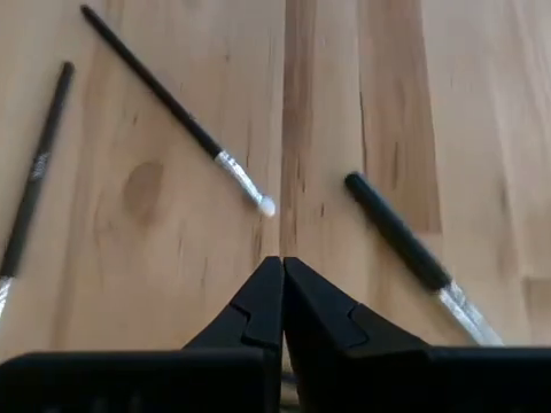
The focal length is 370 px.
quick check: the surface at (546, 116) or the surface at (209, 160) closer to cam?
1: the surface at (546, 116)
2: the surface at (209, 160)
2
the camera and the surface at (534, 109) less than 48 centimetres apart?
1: Yes
2: No
1
From this vantage point, how far off is the surface at (111, 137)?
1: 17.1 centimetres
2: 36.0 centimetres
1
